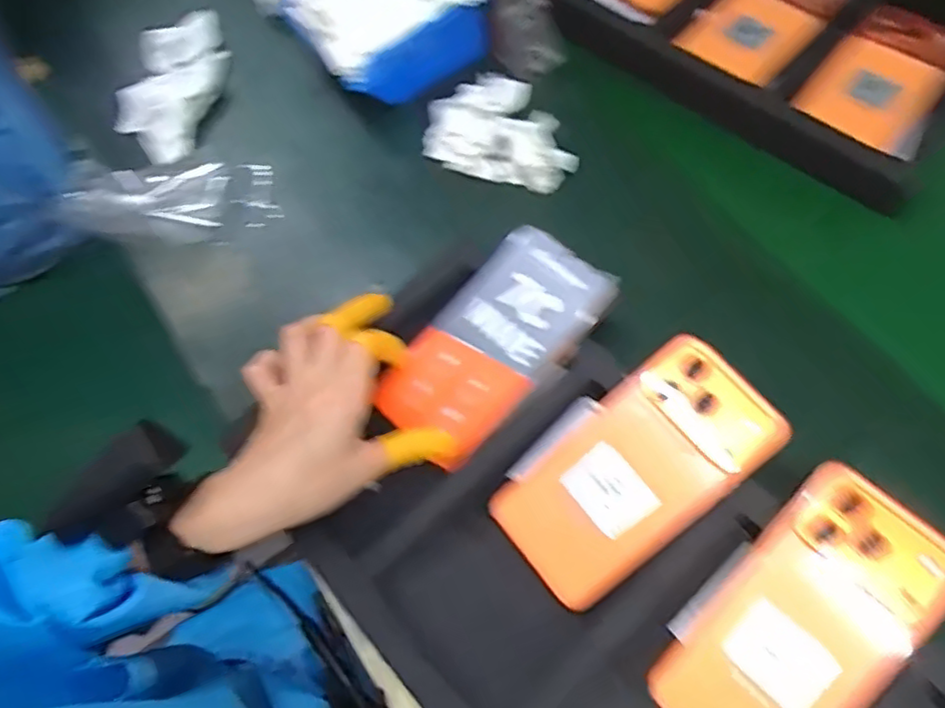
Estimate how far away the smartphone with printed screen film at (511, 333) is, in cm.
41.0
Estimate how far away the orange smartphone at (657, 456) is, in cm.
37.4
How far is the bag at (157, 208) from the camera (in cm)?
51.6
